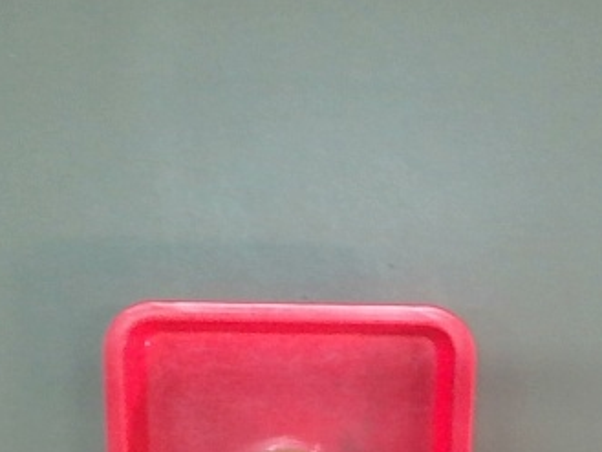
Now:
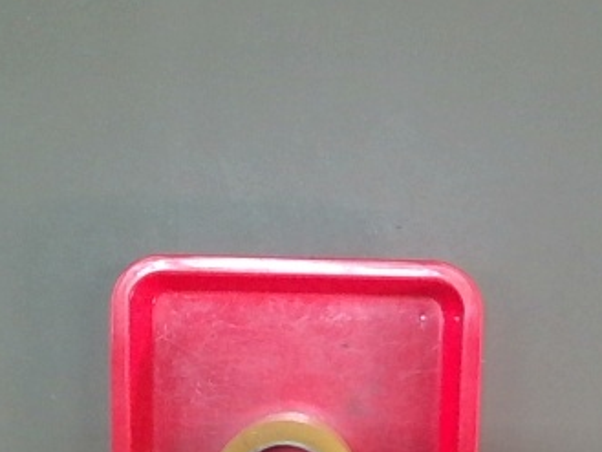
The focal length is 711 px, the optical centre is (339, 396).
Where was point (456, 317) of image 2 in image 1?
[449, 357]
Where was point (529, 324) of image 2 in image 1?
[523, 362]
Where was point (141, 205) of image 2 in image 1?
[133, 246]
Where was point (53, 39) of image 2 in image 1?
[40, 78]
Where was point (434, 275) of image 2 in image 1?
[426, 318]
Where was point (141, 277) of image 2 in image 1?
[134, 321]
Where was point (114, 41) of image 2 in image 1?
[101, 79]
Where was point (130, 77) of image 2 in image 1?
[118, 117]
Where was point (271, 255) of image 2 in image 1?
[264, 295]
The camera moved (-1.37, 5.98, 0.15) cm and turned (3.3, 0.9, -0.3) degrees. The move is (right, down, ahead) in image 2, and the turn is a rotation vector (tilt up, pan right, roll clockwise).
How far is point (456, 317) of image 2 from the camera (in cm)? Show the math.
Match in image 1: (449, 357)
Lens distortion: small
Without the rotation = (449, 357) rotated by (-3.3, -0.9, 0.3) degrees = (438, 399)
Disparity in y = 399 - 317 = 82 px
Pixels from centre = 399 - 396 = 3 px
Depth = (focal length * move down - pixels from centre * move ahead) / disparity = (711 * 5.98 - 3 * 0.15) / 82 = (4251.78 - 0.45) / 82 = 4251.33 / 82 = 51.8 cm
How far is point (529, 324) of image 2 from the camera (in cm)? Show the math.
Match in image 1: (523, 362)
Lens distortion: small
Without the rotation = (523, 362) rotated by (-3.3, -0.9, 0.3) degrees = (511, 404)
Disparity in y = 404 - 324 = 80 px
Pixels from centre = 404 - 396 = 8 px
Depth = (focal length * move down - pixels from centre * move ahead) / disparity = (711 * 5.98 - 8 * 0.15) / 80 = (4251.78 - 1.2) / 80 = 4250.58 / 80 = 53.1 cm
